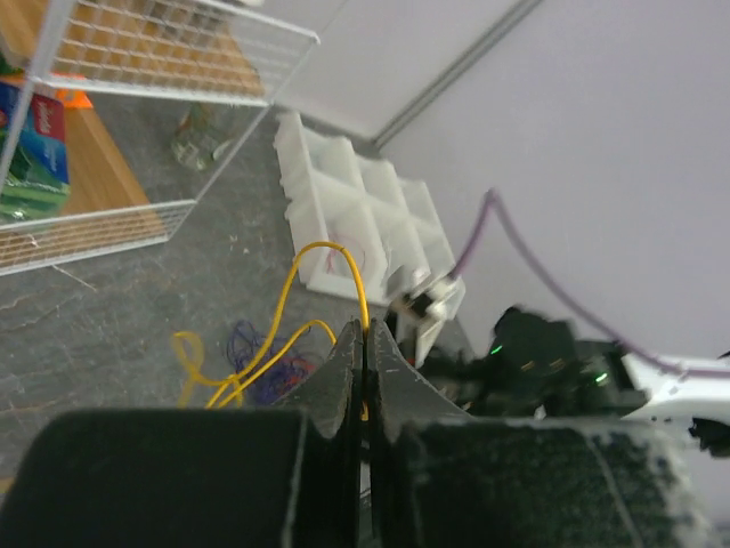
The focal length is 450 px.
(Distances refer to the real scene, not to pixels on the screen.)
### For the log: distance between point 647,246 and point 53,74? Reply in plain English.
I'd say 858 millimetres.

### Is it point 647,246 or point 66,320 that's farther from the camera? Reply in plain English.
Point 647,246 is further.

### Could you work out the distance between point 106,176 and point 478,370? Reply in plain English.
Looks like 463 millimetres.

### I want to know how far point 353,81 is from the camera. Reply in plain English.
About 956 millimetres.

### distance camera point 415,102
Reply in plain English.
Roughly 1085 millimetres from the viewpoint.

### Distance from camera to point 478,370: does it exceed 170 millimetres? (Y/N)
Y

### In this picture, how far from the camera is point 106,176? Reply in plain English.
Estimated at 513 millimetres.

